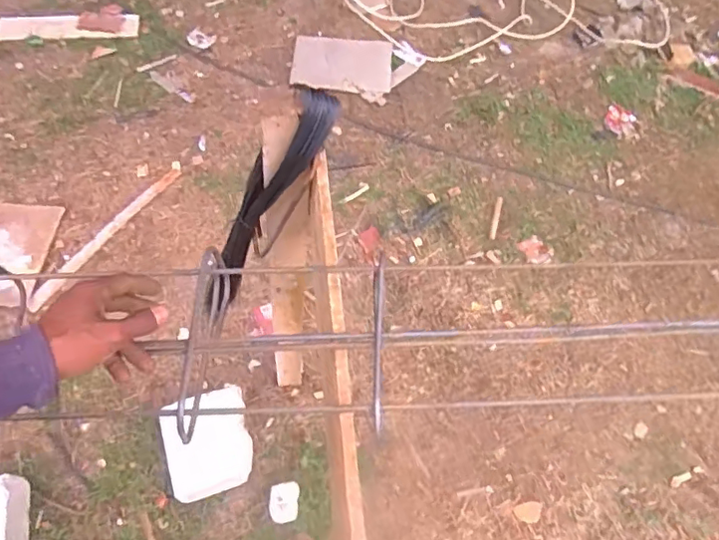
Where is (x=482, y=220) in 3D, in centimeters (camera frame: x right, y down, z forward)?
(36.4, -14.6, 166.6)

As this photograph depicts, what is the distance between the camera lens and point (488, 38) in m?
2.034

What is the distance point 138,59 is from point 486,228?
132.6cm

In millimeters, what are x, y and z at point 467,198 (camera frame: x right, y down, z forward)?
(327, -216, 1706)

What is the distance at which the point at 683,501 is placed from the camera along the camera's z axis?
4.219 ft

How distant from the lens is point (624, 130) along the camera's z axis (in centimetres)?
186.5

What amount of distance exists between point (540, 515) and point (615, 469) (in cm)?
22.2

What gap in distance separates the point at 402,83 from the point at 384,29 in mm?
246

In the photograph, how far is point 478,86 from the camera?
1951mm

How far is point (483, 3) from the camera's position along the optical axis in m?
2.120

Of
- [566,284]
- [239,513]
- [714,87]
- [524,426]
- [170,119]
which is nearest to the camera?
[239,513]

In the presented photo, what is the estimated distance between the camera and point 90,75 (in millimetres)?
1843

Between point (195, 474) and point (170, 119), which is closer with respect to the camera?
point (195, 474)

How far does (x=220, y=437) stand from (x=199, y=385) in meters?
0.136

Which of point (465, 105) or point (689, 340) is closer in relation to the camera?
point (689, 340)

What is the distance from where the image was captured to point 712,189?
1749 mm

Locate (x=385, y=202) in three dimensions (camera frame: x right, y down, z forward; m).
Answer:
(0.079, -0.201, 1.680)

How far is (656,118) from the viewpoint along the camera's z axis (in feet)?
6.333

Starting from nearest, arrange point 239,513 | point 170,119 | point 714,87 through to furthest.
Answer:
point 239,513 → point 170,119 → point 714,87

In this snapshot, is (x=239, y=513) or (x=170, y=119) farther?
(x=170, y=119)

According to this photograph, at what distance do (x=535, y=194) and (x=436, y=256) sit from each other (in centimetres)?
38.2

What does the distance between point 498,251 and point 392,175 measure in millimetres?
390

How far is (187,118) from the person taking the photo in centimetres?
181.2
